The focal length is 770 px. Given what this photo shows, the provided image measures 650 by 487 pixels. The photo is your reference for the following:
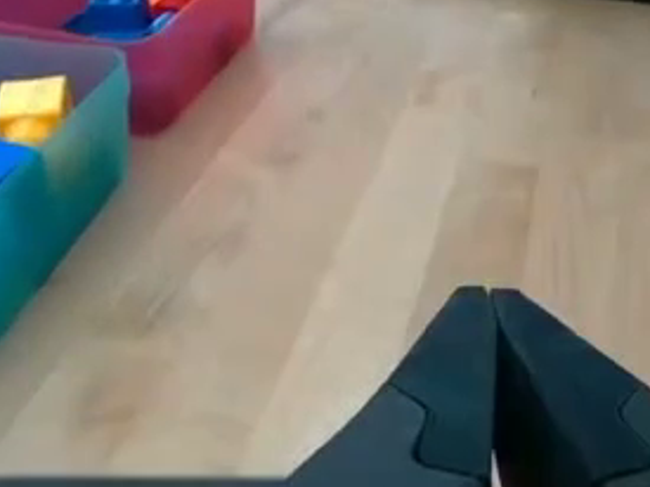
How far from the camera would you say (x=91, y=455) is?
30.7 centimetres

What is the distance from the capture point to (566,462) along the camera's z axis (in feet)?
0.216

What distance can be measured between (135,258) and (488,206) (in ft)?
0.609

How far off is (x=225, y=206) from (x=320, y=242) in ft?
0.193

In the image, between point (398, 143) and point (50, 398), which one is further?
point (398, 143)

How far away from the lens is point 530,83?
516mm

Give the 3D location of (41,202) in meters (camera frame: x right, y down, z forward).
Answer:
(-0.129, -0.020, 0.369)

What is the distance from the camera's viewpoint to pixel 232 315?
360 millimetres

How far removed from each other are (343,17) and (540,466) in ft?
1.846

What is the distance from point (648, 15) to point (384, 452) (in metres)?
0.632

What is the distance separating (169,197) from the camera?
0.430 m

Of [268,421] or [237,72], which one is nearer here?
[268,421]

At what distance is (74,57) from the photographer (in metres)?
0.433

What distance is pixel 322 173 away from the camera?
0.442 m

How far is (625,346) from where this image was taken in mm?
336

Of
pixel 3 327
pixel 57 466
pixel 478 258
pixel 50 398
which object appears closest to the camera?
pixel 57 466

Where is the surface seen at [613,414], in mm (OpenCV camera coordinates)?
(26, 15, 67)

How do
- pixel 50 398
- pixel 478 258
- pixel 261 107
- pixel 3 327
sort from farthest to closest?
pixel 261 107, pixel 478 258, pixel 3 327, pixel 50 398

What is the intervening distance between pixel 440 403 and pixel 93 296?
12.75 inches

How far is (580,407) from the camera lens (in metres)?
0.069

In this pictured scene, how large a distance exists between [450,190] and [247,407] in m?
0.176

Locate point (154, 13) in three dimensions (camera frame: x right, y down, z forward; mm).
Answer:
(-122, -167, 562)
